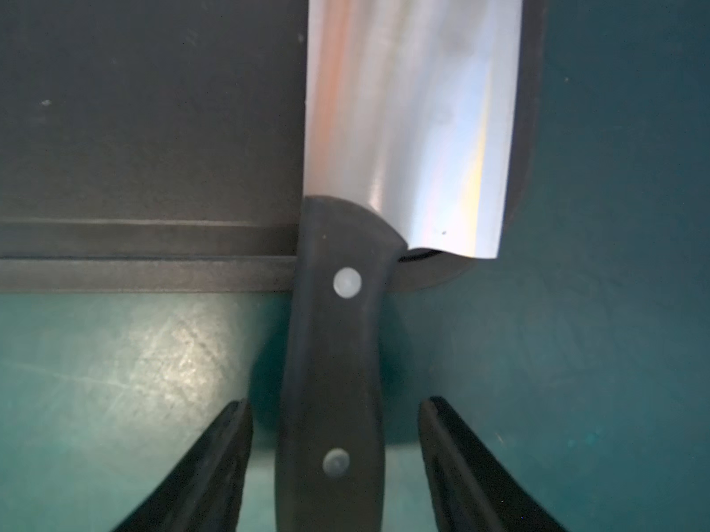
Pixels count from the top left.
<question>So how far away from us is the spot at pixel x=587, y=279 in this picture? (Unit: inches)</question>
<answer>~4.7 in</answer>
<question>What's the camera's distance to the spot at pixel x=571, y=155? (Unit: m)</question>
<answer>~0.113 m</answer>
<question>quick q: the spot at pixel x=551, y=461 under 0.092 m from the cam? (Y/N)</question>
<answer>N</answer>
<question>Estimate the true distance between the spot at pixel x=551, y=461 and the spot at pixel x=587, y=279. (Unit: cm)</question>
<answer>~6.8 cm</answer>
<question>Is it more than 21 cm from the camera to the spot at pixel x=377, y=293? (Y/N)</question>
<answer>N</answer>
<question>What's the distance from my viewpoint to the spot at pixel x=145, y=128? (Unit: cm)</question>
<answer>~8.4 cm</answer>
